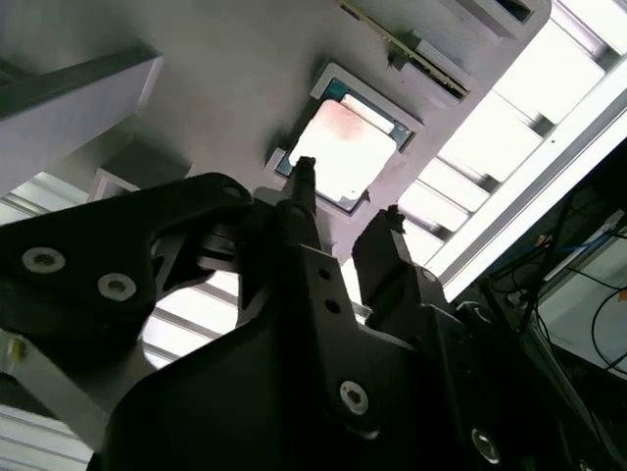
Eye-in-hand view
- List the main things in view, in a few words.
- Black gripper, shiny square plate in a socket, grey panel, white slatted surface, dark cables
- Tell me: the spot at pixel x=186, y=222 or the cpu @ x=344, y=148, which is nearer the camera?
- the spot at pixel x=186, y=222
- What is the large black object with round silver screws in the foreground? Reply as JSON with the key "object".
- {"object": "robot gripper"}
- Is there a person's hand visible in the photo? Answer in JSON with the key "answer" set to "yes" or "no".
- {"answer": "no"}
